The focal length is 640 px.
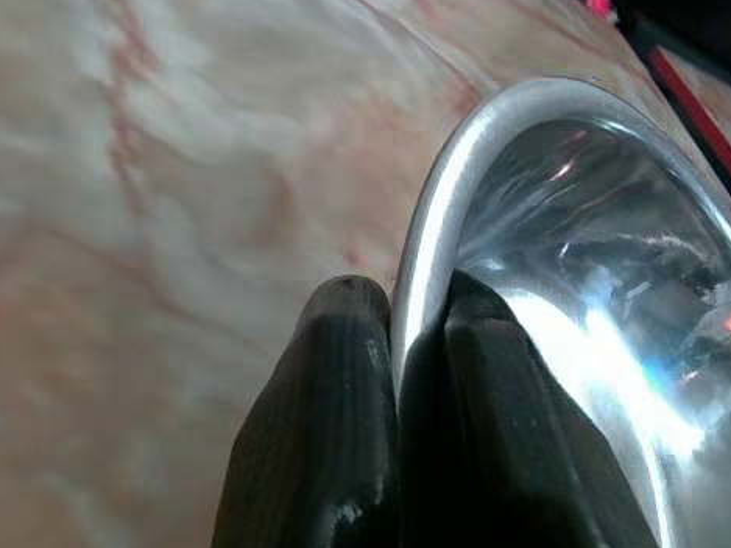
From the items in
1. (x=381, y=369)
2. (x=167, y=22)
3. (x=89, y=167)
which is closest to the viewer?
(x=381, y=369)

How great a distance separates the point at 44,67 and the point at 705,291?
0.238m

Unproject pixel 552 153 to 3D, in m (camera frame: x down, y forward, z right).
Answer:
(-0.026, 0.135, 0.040)

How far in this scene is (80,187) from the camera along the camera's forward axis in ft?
0.683

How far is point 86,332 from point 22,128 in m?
0.083

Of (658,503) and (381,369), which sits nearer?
(381,369)

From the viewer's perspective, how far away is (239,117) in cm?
27.6

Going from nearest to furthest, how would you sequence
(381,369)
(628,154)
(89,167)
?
(381,369) → (628,154) → (89,167)

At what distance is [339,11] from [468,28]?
0.495 ft

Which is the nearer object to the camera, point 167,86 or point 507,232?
point 507,232

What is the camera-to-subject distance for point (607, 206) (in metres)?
0.159

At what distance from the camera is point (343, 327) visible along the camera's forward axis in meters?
0.072

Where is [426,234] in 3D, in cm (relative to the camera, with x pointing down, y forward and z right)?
(-0.5, 8.7, 0.8)

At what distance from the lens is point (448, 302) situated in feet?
0.279

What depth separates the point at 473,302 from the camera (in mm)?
83

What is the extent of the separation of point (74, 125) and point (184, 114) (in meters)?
0.047

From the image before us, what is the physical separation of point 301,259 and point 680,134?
21.95 inches

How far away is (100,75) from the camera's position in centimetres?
24.7

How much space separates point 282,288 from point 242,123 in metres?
0.088

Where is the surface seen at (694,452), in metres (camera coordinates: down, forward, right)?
(0.050, 0.179, 0.091)

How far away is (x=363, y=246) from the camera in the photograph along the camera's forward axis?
0.264 meters

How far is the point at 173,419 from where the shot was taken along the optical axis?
0.581 ft

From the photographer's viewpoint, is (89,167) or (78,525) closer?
(78,525)
